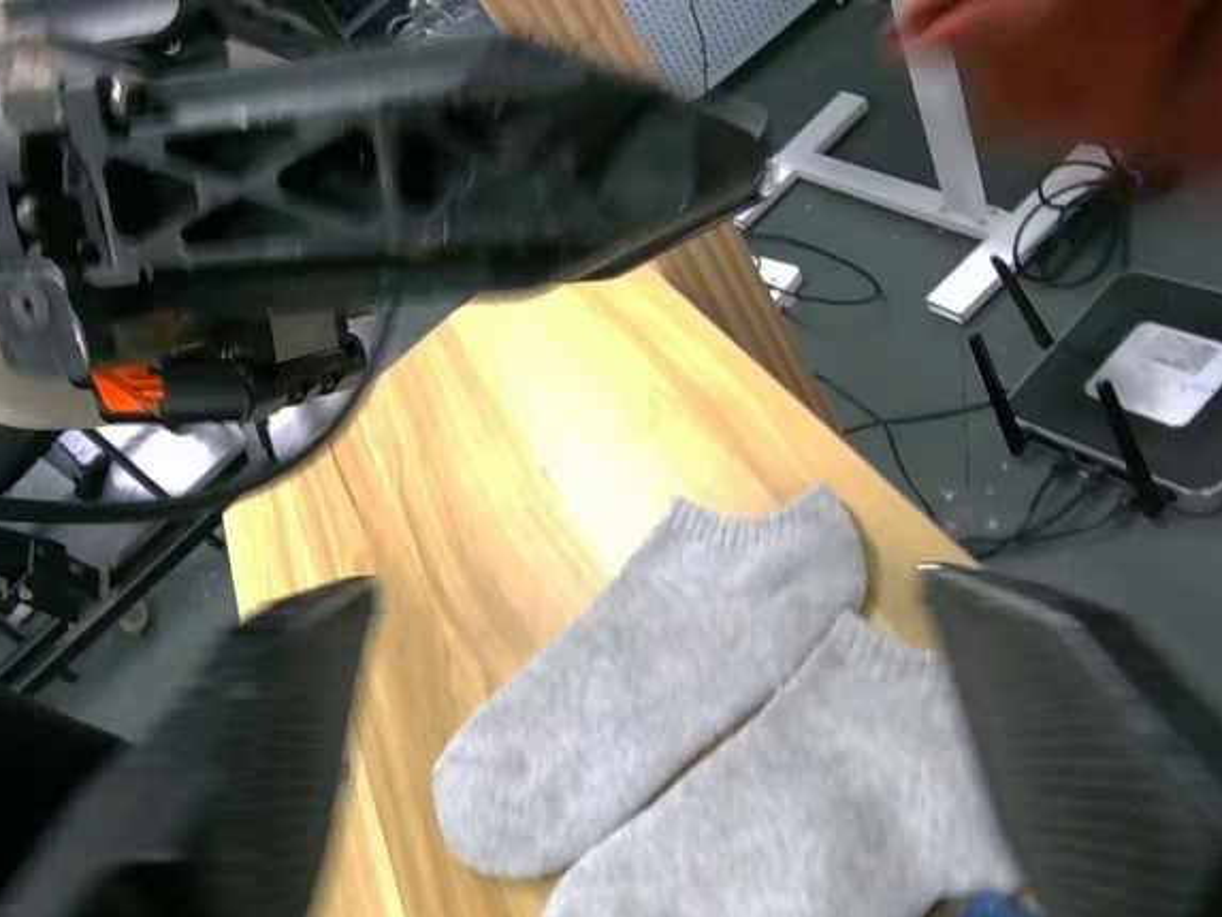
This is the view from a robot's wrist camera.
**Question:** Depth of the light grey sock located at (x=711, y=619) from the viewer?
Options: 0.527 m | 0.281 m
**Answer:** 0.281 m

